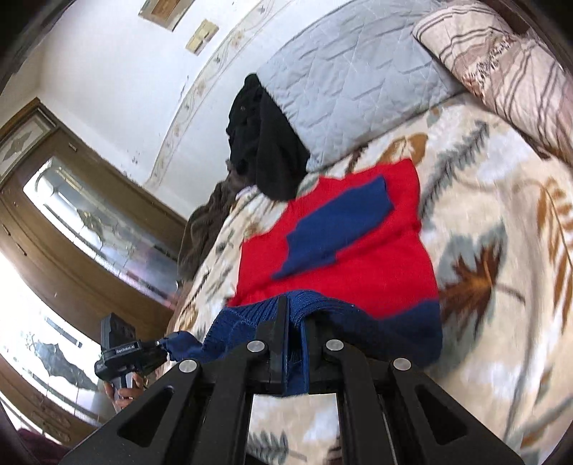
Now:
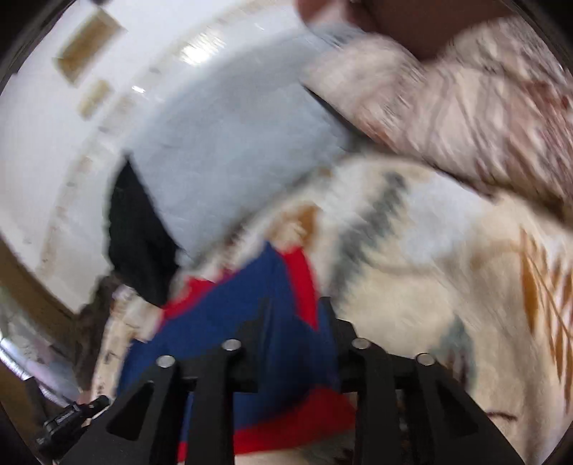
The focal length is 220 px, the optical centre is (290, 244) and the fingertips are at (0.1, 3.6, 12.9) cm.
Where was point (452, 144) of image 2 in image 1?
[523, 109]
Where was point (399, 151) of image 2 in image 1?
[487, 103]
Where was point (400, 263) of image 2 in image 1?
[475, 181]
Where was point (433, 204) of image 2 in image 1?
[501, 147]
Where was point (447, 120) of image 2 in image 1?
[521, 89]
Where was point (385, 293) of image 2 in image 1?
[463, 198]
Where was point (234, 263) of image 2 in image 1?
[361, 170]
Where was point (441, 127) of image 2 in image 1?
[516, 93]
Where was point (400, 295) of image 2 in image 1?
[471, 201]
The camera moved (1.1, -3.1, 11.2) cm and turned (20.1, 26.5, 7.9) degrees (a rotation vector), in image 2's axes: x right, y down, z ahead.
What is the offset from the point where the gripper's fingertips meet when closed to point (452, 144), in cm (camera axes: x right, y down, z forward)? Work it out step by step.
Same point in image 1: (523, 109)
Lens distortion: too large to triangulate
Depth: about 17.1 cm
Right of the camera: about 17.5 cm
Down from the camera: about -10.8 cm
From the fingertips = (right, down, depth) - fingertips = (17.5, -10.8, 17.1) - (0.1, 3.6, 12.9) = (17.4, -14.4, 4.2) cm
Between the fingers? no
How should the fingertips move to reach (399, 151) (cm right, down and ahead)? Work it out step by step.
Same point in image 1: (487, 103)
Lens distortion: too large to triangulate
Depth: about 25.5 cm
Right of the camera: about 14.9 cm
Down from the camera: about -12.8 cm
From the fingertips = (right, down, depth) - fingertips = (14.9, -12.8, 25.5) - (0.1, 3.6, 12.9) = (14.8, -16.4, 12.6) cm
Between the fingers? no
